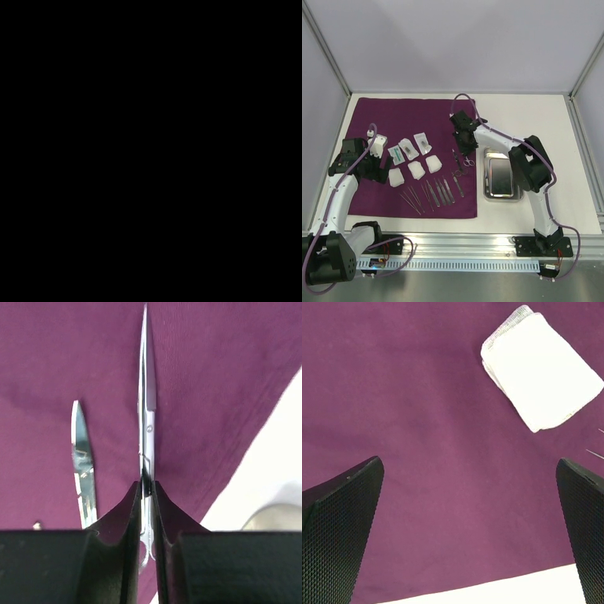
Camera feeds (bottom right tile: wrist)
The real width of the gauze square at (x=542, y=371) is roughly 0.049 meters.
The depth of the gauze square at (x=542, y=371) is 0.192 meters.
